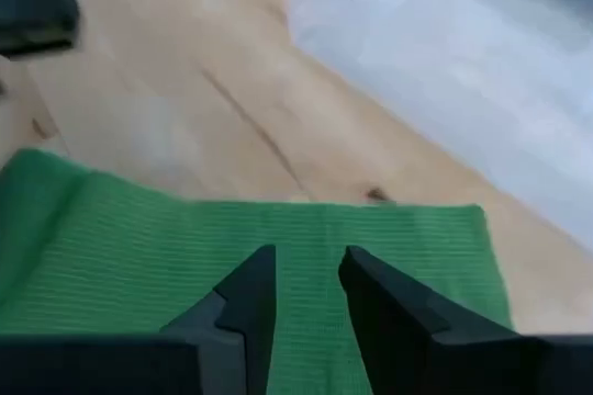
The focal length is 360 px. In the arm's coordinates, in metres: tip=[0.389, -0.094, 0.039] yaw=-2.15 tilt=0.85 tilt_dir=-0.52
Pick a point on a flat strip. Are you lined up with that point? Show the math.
Flat strip: pixel (306, 236)
Going straight down, the gripper lands at: (313, 291)
Error right in the image ≈ -0.001 m
Error up in the image ≈ 0.026 m
Image right, in the arm's axes = (cos(yaw), sin(yaw)) = (cos(-2.15), sin(-2.15)) = (-0.547, -0.837)
Image up, in the arm's axes = (-sin(yaw), cos(yaw)) = (0.837, -0.547)
Move = error right × image right + error up × image up = -0.001 × (-0.547, -0.837) + 0.026 × (0.837, -0.547) = (0.022, -0.013) m
Goal = tip + move = (0.389, -0.094) + (0.022, -0.013) = (0.411, -0.107) m
Distance to move = √(0.022² + (-0.013)²) = 0.026 m
Lined up (within 0.02 m)? 0.026 ≥ 0.02, so no
